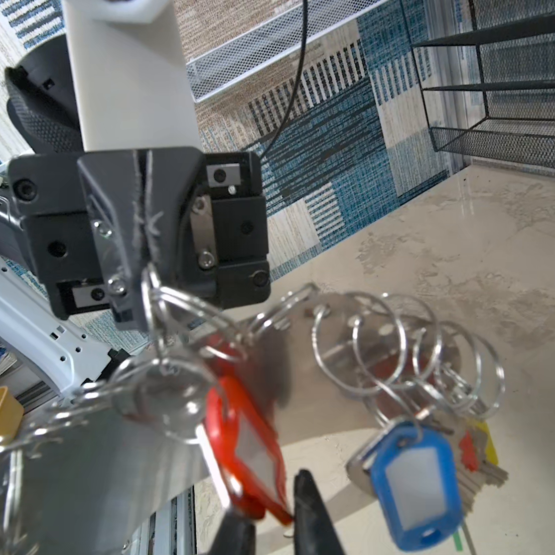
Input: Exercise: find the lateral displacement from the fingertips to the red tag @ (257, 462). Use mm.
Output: left 4 mm
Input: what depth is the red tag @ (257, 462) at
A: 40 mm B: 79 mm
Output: B: 79 mm
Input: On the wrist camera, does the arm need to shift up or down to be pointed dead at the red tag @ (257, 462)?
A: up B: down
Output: A: up
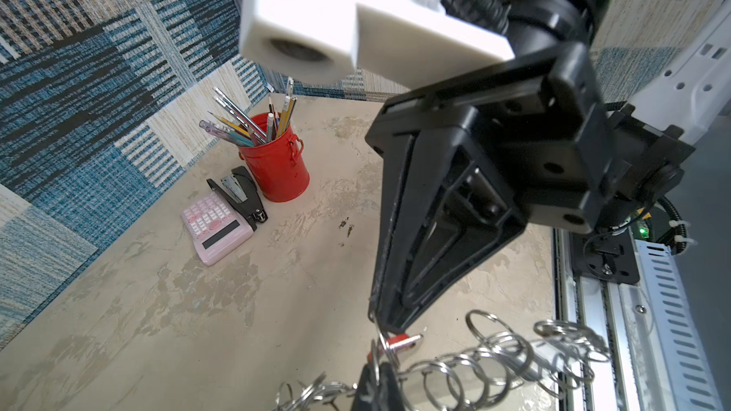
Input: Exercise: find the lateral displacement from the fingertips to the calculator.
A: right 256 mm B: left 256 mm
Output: B: left 256 mm
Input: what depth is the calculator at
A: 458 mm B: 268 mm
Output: A: 458 mm
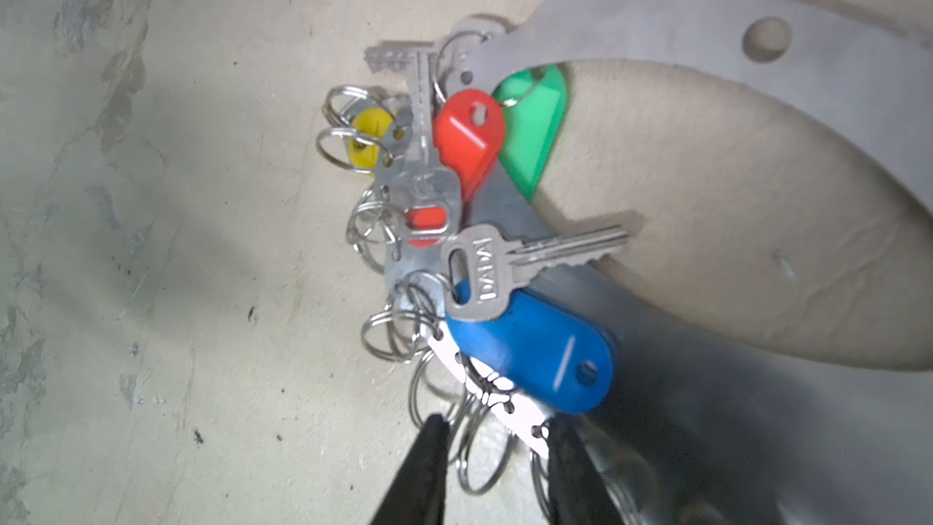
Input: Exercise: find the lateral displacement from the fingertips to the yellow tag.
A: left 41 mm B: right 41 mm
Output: A: left 41 mm
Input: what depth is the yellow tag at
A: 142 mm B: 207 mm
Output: A: 142 mm
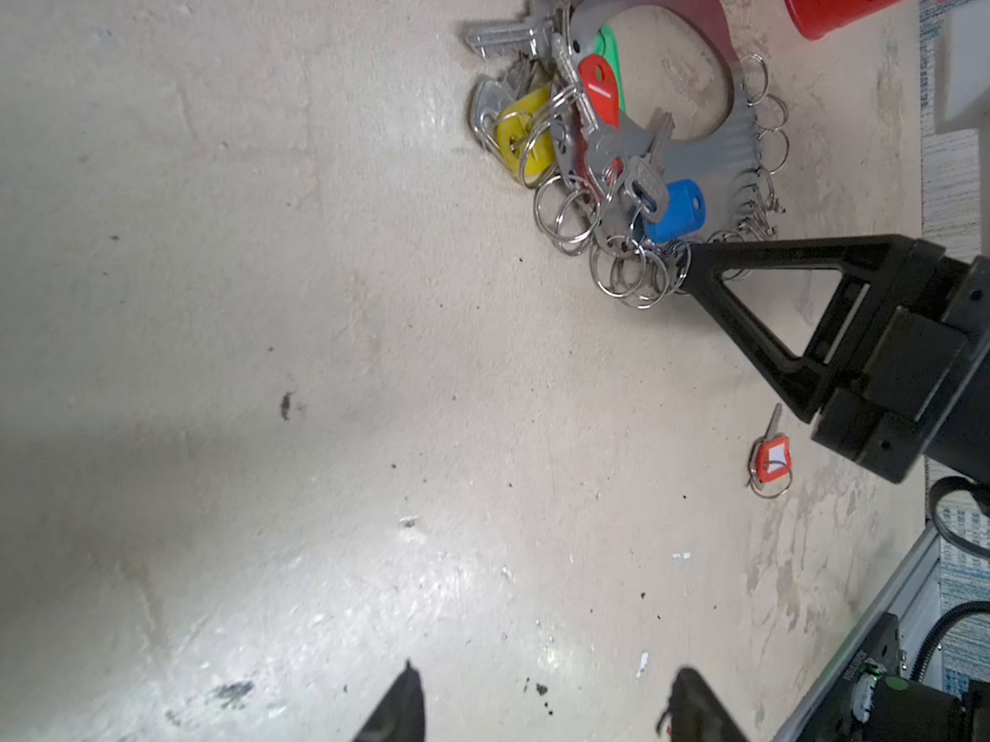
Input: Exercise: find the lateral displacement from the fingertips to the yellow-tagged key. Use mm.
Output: left 8 mm
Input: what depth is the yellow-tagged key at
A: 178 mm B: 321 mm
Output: A: 178 mm
